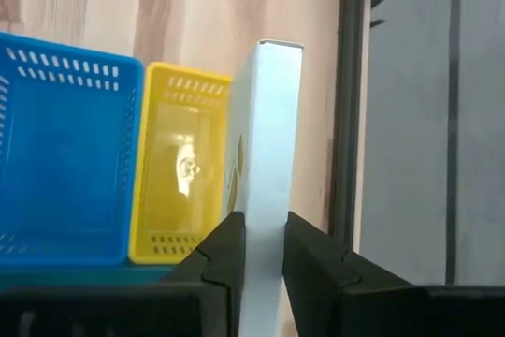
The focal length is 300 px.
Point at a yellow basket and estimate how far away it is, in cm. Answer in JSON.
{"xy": [179, 181], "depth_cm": 28.8}
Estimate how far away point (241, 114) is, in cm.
11.2
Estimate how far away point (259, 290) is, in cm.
9.6
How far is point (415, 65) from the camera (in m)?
1.636
